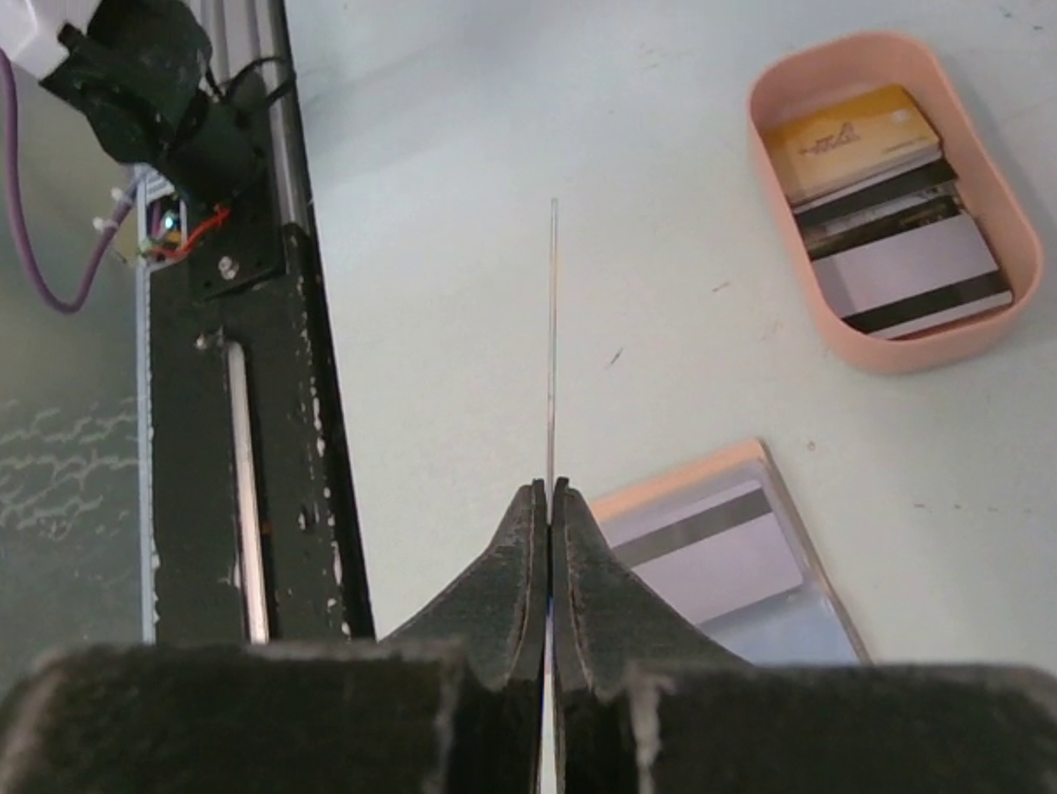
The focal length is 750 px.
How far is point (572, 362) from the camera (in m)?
0.43
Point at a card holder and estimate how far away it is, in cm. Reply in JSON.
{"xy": [872, 60], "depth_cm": 42.1}
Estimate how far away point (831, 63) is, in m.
0.42
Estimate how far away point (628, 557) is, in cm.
37.1
